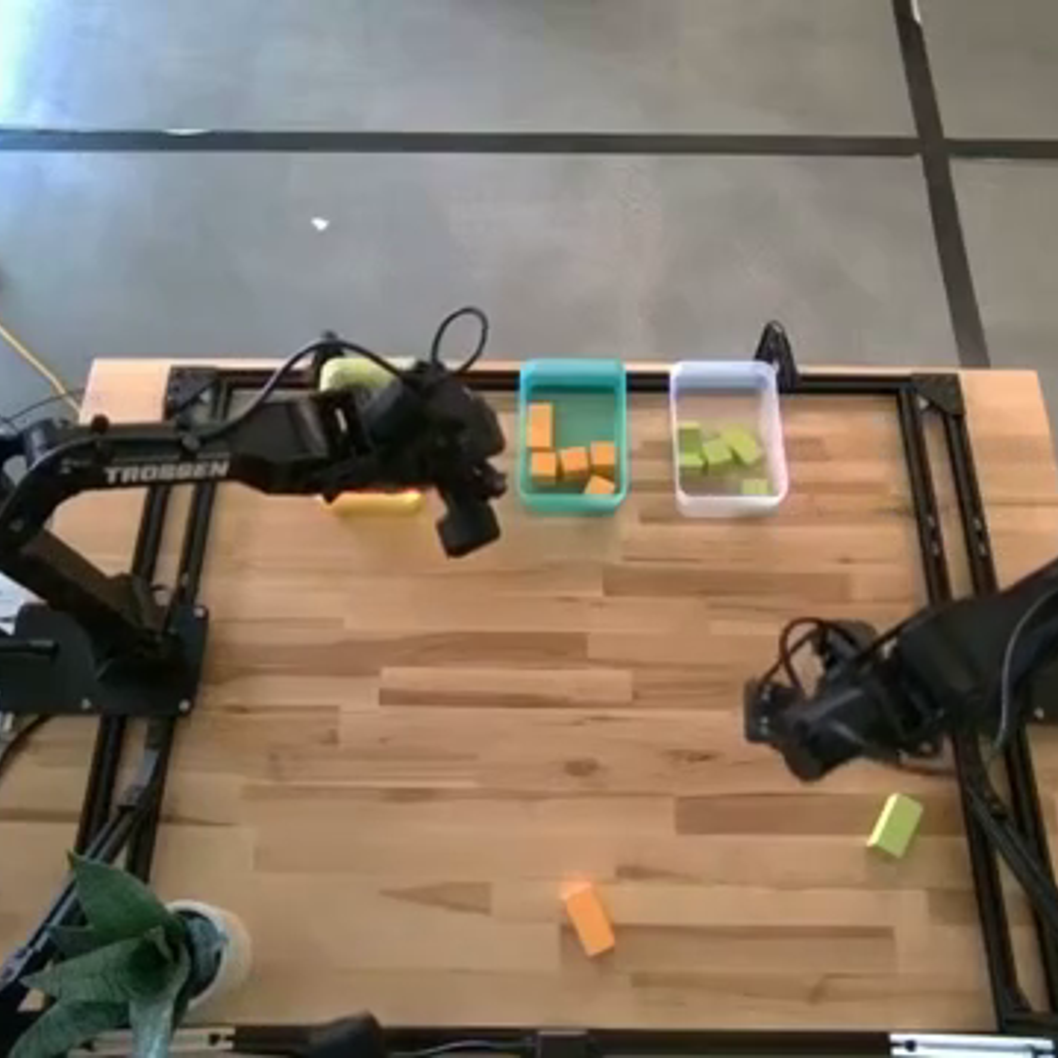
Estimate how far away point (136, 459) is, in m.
0.696
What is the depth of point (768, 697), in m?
0.815
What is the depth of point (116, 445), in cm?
69.5
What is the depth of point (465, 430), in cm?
85.6
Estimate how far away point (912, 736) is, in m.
0.686
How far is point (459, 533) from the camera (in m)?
0.893
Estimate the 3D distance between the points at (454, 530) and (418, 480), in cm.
6.3
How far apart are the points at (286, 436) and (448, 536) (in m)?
0.204
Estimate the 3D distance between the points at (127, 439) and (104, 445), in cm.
1.7
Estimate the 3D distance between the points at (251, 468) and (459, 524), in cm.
21.3
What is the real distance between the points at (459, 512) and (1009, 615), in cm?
47.5
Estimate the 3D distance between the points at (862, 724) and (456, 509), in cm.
41.0
